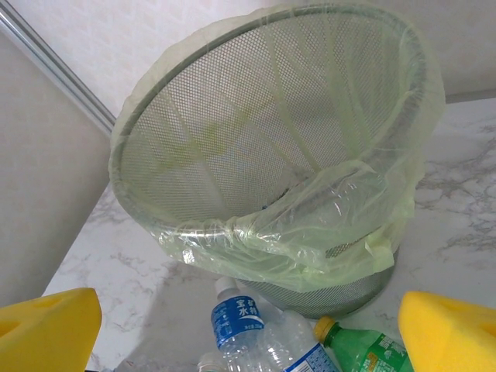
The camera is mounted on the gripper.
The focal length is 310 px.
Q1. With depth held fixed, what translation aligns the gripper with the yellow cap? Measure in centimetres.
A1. Right by 8.8 centimeters, down by 21.3 centimeters

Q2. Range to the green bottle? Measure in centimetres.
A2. 30.7 centimeters

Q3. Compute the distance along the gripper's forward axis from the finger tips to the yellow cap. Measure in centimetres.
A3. 18.4 centimeters

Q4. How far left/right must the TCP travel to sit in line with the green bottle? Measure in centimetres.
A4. Right by 11.3 centimeters

